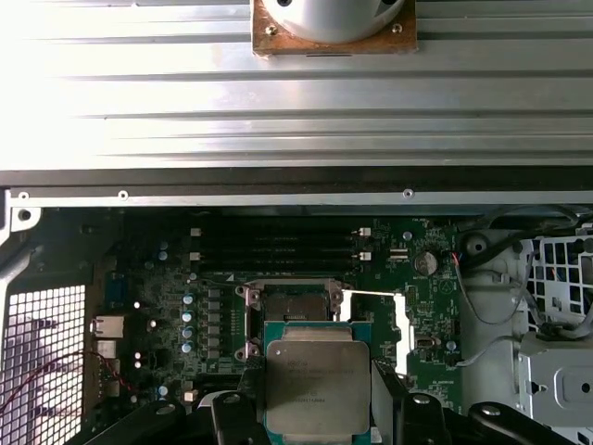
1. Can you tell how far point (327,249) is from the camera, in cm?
31.9 cm.
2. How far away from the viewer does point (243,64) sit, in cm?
35.5 cm.
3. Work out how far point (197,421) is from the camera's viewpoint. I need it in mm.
105 mm.
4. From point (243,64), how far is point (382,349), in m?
0.294 m.
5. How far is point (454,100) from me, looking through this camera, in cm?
34.6 cm.
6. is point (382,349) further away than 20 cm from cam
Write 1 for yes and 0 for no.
1
